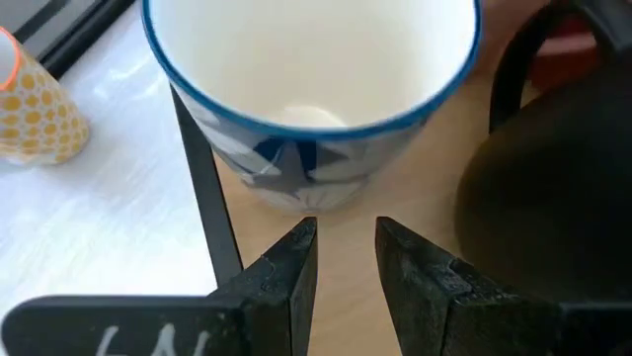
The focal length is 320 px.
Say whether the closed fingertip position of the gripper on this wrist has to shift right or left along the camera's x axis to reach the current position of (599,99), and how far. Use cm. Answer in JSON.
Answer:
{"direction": "right", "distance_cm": 8.0}

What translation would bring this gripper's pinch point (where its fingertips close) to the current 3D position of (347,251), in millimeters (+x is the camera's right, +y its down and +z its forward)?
(5, 18, 59)

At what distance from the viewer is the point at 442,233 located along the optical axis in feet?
0.58

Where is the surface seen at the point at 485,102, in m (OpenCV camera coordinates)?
(0.109, -0.051, 0.207)

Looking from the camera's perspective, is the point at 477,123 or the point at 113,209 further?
the point at 113,209

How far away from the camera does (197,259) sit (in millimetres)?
299

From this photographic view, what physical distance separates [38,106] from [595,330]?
0.35 meters

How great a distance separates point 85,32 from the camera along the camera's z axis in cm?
35.5

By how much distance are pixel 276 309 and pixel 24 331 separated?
0.03m

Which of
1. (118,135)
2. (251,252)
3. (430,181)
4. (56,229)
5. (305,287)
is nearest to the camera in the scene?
(305,287)

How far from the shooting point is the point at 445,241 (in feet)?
0.57

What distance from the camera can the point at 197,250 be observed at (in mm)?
301

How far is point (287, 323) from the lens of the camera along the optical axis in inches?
2.24

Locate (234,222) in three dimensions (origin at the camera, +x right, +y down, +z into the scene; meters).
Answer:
(-0.044, 0.021, 0.167)

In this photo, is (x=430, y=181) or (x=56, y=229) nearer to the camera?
(x=430, y=181)

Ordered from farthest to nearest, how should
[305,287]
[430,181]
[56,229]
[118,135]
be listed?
[118,135]
[56,229]
[430,181]
[305,287]

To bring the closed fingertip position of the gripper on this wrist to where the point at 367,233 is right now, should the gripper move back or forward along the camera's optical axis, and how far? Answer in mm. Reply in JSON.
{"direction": "forward", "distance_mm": 64}

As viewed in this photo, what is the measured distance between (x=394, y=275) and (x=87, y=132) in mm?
364

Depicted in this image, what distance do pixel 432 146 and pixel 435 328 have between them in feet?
0.49

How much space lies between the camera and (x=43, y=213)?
30.0cm

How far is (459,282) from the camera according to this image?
63mm

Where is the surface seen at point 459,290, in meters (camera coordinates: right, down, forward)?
(0.027, 0.021, 0.060)

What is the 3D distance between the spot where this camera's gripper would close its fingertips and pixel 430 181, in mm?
98

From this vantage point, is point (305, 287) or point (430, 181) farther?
point (430, 181)

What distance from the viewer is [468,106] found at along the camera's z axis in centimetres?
20.6

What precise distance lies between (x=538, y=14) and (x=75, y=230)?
0.38 m

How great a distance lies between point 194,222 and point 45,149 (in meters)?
0.14
